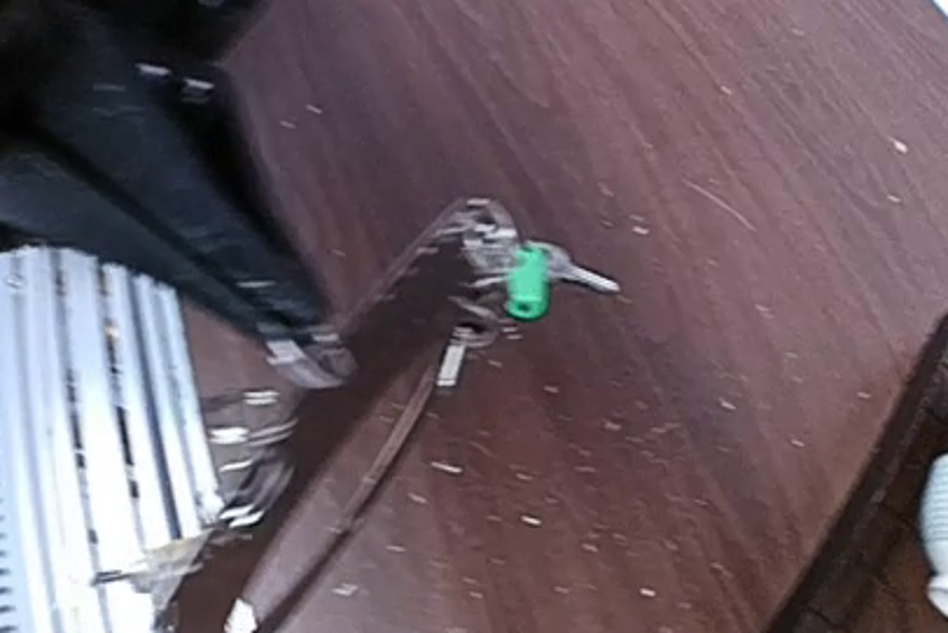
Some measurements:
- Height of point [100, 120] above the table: 0.30 m
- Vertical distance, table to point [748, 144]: 0.00 m
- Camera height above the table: 0.40 m
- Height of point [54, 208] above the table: 0.29 m
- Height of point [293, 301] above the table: 0.27 m
